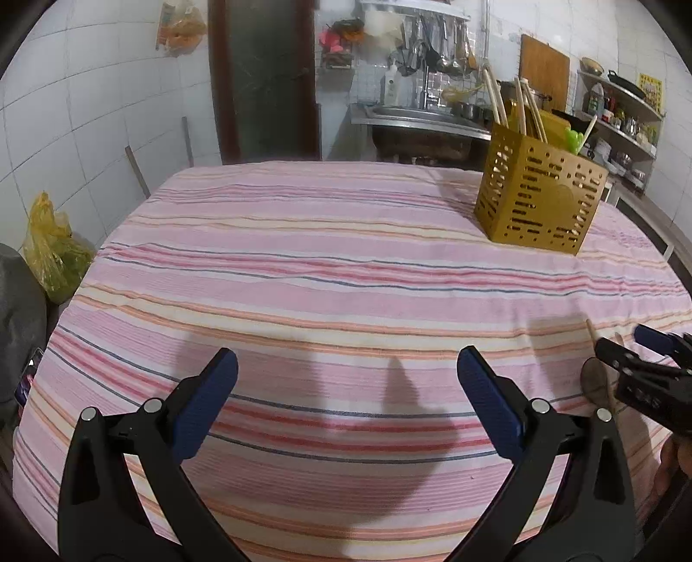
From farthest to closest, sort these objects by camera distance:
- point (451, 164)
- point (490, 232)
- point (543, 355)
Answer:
point (451, 164) → point (490, 232) → point (543, 355)

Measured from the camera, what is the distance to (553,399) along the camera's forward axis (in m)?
0.13

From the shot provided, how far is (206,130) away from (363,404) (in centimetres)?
180.8

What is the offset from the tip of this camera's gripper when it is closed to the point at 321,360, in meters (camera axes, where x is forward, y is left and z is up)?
(0.036, 0.016, -0.020)

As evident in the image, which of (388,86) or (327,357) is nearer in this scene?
(327,357)

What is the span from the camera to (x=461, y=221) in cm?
30.0

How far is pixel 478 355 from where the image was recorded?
0.10m

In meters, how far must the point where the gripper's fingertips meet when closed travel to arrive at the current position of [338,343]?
0.05

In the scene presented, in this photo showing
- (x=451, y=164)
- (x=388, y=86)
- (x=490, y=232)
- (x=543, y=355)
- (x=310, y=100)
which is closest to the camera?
(x=543, y=355)

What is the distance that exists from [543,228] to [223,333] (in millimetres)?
349

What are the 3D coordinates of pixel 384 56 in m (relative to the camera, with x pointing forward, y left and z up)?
(1.071, -0.206, 1.179)

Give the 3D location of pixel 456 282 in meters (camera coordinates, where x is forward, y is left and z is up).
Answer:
(0.223, -0.097, -0.006)

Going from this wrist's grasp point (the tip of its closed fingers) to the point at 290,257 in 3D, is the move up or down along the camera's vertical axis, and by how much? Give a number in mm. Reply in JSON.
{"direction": "up", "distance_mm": 52}

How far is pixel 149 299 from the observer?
192 millimetres

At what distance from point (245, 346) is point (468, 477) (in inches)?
6.52

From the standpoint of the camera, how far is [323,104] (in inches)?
50.62

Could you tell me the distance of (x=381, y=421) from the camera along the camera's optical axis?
13.8cm

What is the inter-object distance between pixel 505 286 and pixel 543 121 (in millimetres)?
235

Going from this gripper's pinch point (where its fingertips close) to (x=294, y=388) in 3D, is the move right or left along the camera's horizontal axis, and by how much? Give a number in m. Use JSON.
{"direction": "left", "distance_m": 0.031}

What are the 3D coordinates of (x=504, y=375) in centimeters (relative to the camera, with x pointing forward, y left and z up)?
(15.5, -11.2, -7.0)

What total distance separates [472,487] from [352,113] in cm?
114.3

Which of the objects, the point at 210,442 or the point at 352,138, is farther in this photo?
the point at 352,138

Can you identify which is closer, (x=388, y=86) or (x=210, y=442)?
(x=210, y=442)

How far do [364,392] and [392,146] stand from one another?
3.521ft

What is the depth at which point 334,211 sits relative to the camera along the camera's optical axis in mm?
304

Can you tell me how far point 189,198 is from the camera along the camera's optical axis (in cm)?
33.4

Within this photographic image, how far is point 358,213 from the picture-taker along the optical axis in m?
0.30
